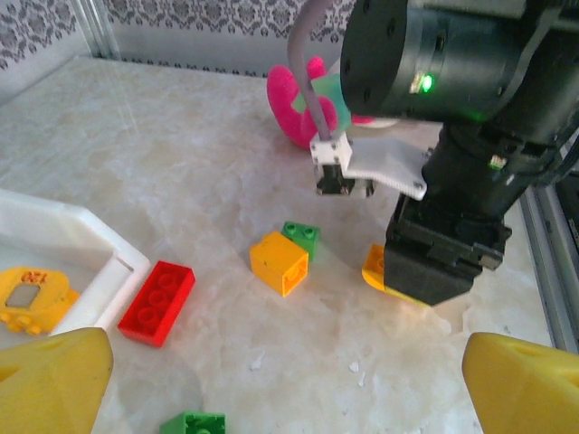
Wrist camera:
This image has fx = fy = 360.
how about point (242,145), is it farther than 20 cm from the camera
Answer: Yes
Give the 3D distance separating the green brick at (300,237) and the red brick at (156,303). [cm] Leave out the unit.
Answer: 12.8
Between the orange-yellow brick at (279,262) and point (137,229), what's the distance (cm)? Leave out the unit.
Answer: 16.1
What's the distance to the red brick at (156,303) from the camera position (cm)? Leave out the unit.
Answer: 27.7
